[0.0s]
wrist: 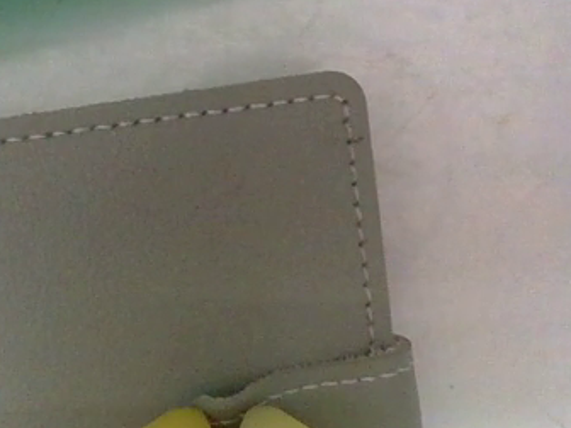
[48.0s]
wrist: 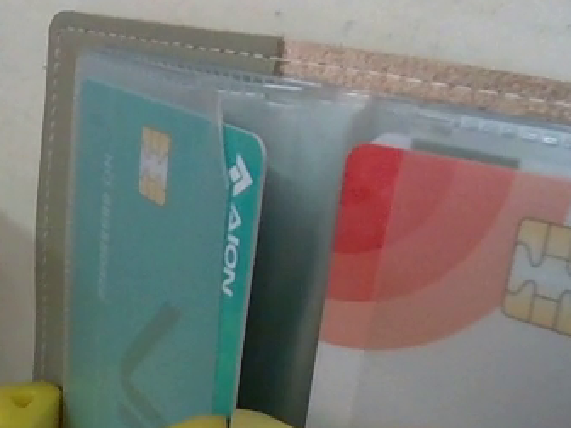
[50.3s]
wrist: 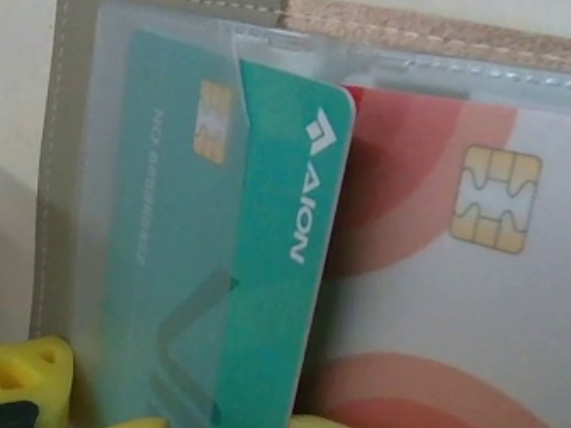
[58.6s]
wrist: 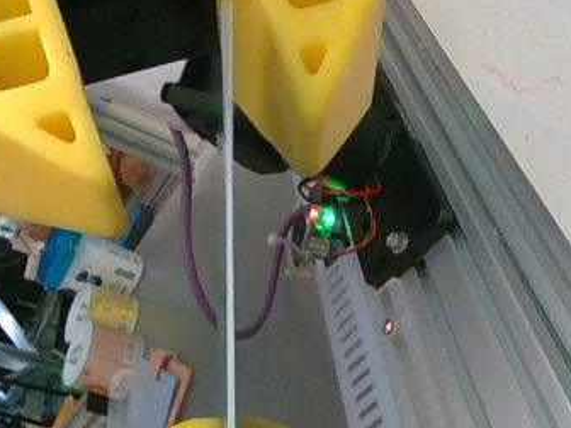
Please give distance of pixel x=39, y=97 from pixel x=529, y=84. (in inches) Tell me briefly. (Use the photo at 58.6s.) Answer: 12.9 in or so.
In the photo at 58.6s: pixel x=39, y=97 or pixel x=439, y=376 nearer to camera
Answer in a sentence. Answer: The closer one is pixel x=39, y=97.
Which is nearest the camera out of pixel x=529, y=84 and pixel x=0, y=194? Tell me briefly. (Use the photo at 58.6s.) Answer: Looks like pixel x=0, y=194.
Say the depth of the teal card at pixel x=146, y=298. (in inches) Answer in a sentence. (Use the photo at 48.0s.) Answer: It's roughly 4.4 in from the lens.
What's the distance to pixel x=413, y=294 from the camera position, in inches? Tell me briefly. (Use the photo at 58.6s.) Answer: 15.5 in, roughly.
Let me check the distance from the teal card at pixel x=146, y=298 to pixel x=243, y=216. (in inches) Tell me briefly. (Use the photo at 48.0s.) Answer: About 1.2 in, straight-line.
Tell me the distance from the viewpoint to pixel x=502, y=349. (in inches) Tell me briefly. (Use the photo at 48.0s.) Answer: Roughly 3.1 in.
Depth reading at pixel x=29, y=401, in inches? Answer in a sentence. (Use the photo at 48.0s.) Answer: It's roughly 5.1 in from the lens.
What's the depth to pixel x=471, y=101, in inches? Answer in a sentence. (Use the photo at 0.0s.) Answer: It's about 4.3 in away.
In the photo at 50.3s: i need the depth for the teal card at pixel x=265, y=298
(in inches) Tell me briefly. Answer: Maybe 3.6 in.
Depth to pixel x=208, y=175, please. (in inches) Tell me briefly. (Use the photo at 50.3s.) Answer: 4.0 in from the camera.
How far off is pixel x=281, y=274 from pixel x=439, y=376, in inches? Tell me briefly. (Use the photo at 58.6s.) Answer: Just about 8.0 in.
